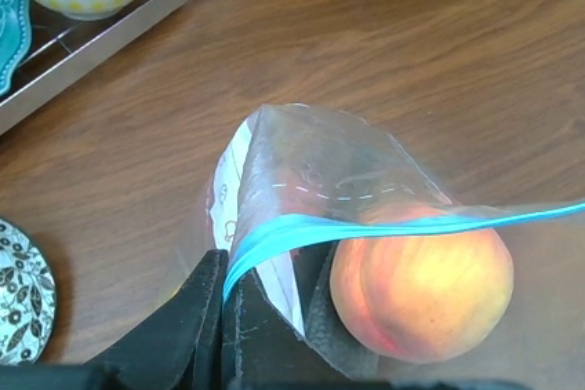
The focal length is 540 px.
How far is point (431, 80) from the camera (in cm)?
40.4
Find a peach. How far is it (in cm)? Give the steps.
Location: (424, 291)
Opposite edges: (334, 305), (510, 291)
Size in pixels = sqrt((510 - 334)^2 + (305 - 291)^2) = 177 px
Physical size ≈ 7.6 cm
Depth = focal length * physical size / size in pixels = 540 * 7.6 / 177 = 23.2 cm
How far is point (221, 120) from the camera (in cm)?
40.3
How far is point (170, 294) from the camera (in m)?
0.36
